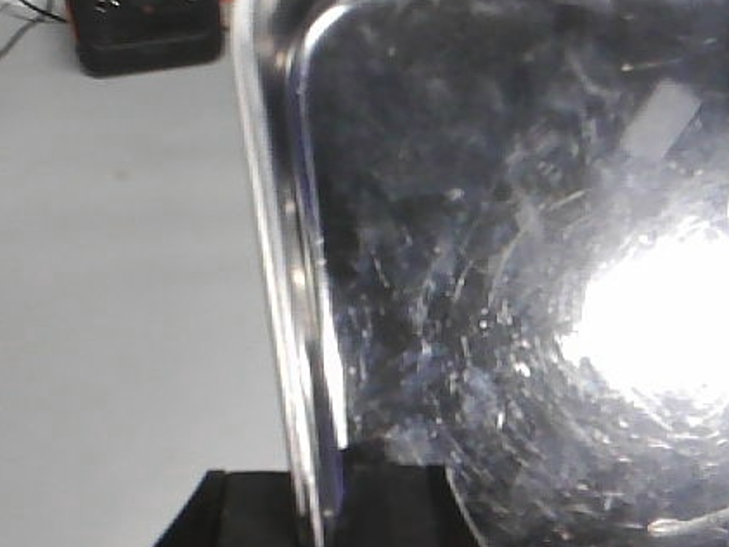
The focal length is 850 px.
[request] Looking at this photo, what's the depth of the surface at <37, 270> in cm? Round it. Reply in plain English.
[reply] From the look of it, the surface at <37, 270> is 148 cm from the camera.
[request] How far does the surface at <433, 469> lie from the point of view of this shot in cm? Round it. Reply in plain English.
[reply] Measured from the camera, the surface at <433, 469> is 11 cm away.
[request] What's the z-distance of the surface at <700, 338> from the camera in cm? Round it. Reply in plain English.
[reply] The estimated depth of the surface at <700, 338> from the camera is 18 cm.
